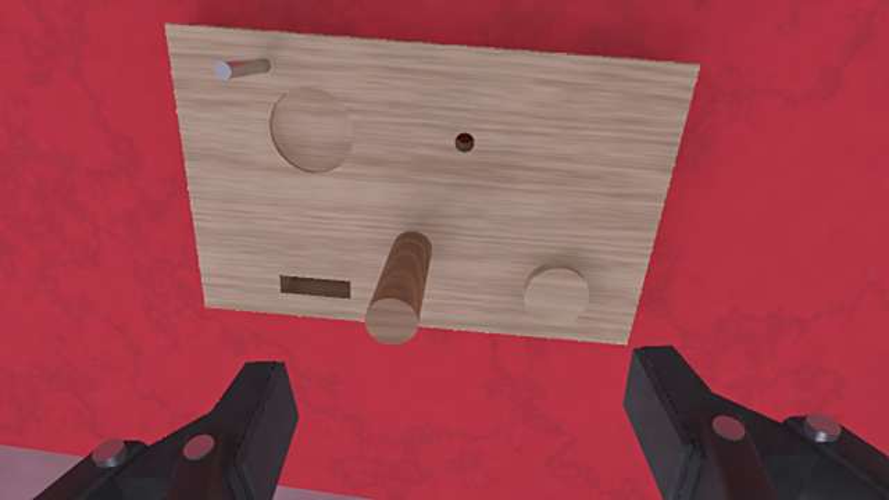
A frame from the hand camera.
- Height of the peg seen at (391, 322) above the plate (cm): 6 cm
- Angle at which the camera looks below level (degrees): 66°
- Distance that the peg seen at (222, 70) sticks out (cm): 4 cm
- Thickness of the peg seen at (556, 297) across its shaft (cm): 3 cm
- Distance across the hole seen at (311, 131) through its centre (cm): 4 cm
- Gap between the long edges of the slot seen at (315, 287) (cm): 1 cm
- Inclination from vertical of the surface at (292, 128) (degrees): 90°
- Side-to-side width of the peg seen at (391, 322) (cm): 2 cm
